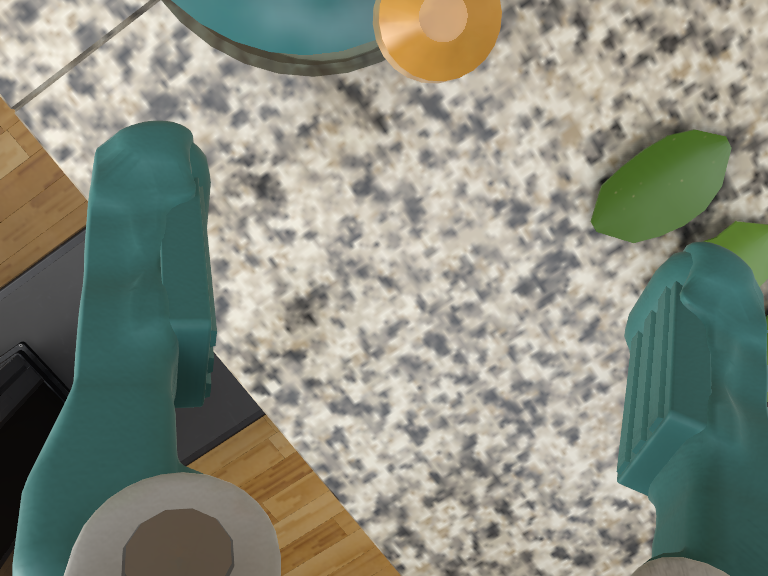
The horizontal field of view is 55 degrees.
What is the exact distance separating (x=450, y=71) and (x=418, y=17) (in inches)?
0.53

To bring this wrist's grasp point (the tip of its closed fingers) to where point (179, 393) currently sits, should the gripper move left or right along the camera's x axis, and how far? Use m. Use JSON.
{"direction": "left", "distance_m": 0.034}

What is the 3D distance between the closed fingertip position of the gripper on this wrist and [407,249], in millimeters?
294

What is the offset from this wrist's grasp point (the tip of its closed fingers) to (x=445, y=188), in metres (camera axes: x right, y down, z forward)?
(0.026, -0.046, 0.284)

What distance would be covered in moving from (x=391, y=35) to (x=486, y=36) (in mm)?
20

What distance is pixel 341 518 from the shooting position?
1.544m

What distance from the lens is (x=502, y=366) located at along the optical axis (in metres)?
0.442

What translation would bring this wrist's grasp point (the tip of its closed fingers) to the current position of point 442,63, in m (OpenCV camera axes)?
(0.004, -0.039, 0.032)

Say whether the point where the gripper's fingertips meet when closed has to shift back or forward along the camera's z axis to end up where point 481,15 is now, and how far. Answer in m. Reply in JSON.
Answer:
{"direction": "forward", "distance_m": 0.029}

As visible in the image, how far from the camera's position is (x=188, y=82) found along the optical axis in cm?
38.3

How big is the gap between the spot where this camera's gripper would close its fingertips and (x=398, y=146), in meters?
0.284

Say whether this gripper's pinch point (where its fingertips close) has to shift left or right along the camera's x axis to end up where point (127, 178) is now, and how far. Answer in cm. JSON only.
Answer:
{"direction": "left", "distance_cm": 4.3}

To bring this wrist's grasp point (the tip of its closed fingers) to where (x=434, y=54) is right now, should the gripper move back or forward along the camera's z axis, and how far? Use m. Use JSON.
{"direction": "forward", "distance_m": 0.031}

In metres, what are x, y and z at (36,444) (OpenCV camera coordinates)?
(-0.492, 0.222, 1.036)

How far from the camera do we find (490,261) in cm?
42.0

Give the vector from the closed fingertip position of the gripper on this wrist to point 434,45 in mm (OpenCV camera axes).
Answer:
(2, -41, 29)

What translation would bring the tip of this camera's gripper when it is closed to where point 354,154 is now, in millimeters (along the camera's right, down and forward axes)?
(-24, -64, 276)

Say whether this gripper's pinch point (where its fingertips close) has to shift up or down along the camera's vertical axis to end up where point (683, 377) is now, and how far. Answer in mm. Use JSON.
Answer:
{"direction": "down", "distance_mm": 21}

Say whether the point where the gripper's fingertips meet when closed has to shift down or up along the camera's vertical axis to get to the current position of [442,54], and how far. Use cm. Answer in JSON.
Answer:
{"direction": "up", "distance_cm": 4.0}

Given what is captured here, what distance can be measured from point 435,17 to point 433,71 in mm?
11
